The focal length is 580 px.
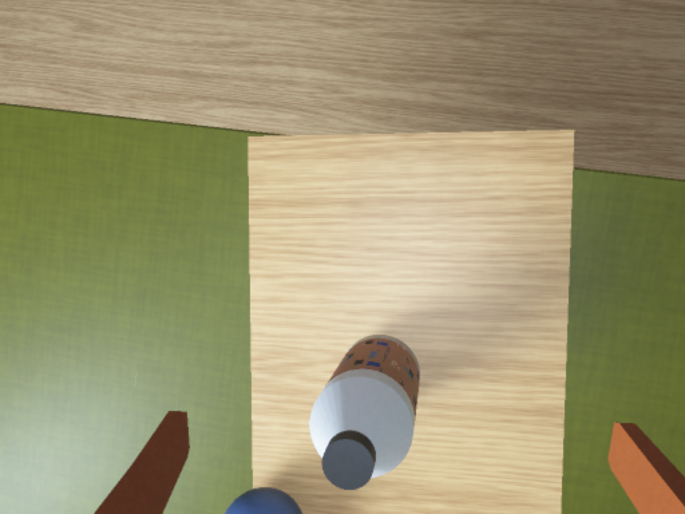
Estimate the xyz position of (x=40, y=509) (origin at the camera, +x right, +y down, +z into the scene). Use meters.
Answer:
(-0.302, 0.253, 0.580)

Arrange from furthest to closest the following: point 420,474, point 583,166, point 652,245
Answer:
point 583,166 → point 420,474 → point 652,245

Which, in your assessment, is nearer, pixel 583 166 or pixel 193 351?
pixel 193 351

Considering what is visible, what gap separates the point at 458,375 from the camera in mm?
498

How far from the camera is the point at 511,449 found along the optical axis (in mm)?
496

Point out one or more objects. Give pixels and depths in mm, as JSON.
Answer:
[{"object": "bottle", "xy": [367, 411], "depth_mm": 358}]

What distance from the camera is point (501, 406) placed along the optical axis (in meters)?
0.494

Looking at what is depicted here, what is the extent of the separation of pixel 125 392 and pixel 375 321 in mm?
252

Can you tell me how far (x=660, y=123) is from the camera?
3.638 feet

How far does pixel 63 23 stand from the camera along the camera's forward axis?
50.96 inches

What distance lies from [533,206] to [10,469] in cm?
56.3

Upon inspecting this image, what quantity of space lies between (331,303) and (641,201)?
0.268m

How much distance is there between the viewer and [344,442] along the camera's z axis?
32.8 cm

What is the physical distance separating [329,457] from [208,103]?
41.94 inches

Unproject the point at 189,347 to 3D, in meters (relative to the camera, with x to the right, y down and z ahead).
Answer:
(-0.142, 0.084, 0.538)

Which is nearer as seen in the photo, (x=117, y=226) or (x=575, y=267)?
(x=575, y=267)

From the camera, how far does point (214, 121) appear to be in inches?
49.44

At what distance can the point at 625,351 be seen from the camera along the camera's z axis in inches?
18.66
